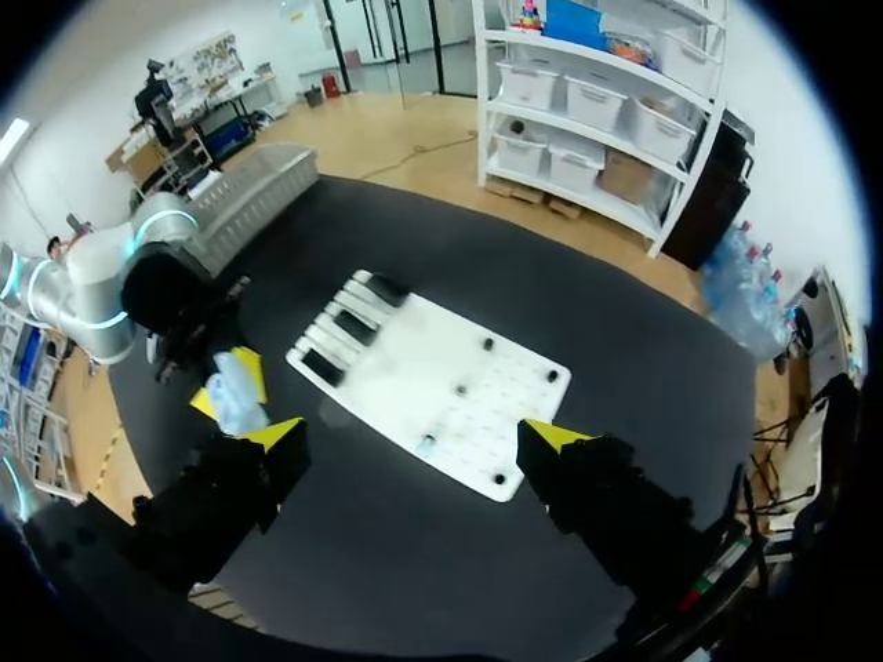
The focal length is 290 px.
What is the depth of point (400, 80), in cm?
270.9
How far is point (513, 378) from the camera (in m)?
0.294
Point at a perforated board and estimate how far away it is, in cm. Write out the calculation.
Pixel: (449, 399)
Edges: (392, 441), (457, 314)
Size in pixels = sqrt((457 - 392)^2 + (441 - 314)^2) = 143 px
Physical size: about 15.8 cm
Distance from the camera = focal length * physical size / size in pixels = 290 * 15.8 / 143 = 32.0 cm
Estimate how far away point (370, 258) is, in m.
0.406
